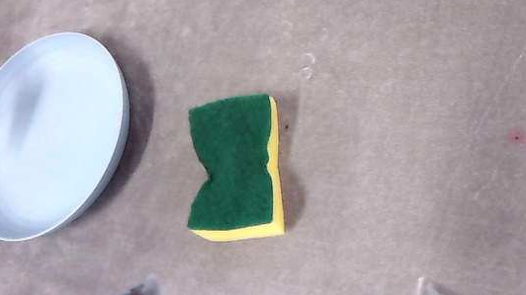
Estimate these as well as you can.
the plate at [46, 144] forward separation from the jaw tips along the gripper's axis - 30 centimeters
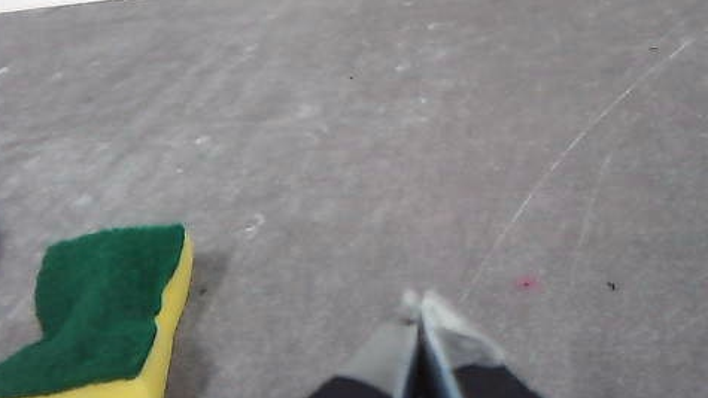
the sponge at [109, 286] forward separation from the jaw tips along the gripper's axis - 14 centimeters
